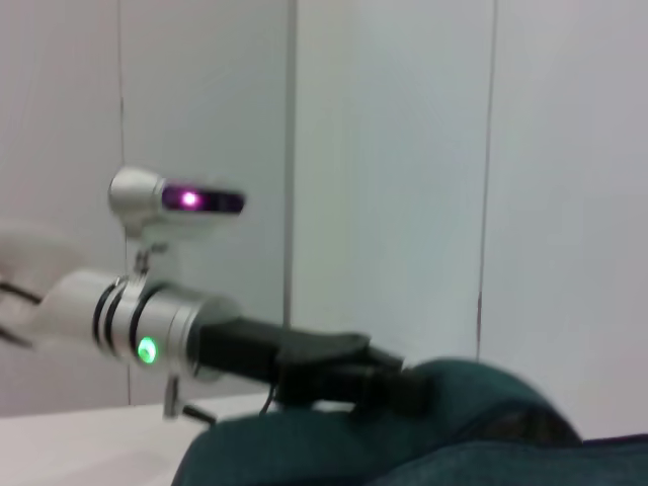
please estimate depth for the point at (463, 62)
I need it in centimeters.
69.6
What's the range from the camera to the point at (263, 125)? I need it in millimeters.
1332
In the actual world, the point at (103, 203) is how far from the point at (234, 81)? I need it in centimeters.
38.2
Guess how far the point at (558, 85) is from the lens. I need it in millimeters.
563
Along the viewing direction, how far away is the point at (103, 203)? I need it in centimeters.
132.1
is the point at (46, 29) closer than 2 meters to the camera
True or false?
true
